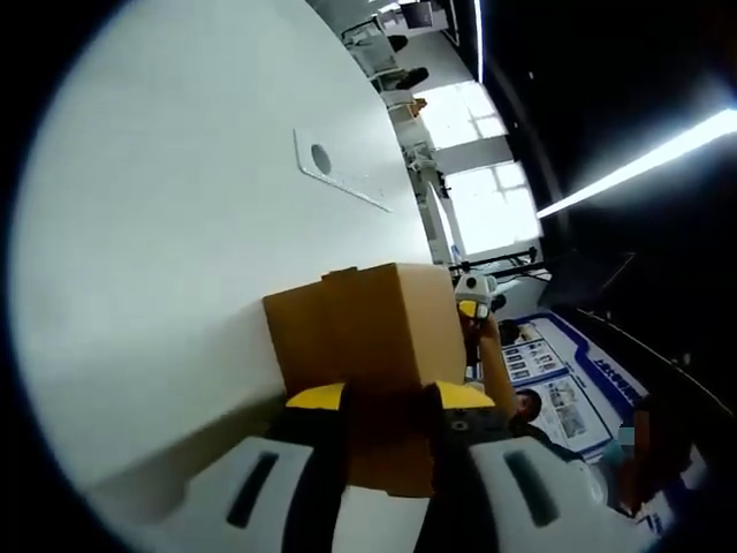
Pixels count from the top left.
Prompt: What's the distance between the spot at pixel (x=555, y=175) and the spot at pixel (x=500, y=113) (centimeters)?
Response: 206.3 cm

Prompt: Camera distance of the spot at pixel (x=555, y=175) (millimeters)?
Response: 3170 mm

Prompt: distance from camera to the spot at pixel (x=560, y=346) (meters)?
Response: 3.021 m

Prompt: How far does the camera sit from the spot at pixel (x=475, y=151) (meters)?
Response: 4.371 m

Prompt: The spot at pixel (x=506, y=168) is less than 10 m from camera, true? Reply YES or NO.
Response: YES

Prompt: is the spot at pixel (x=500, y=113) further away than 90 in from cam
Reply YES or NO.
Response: YES

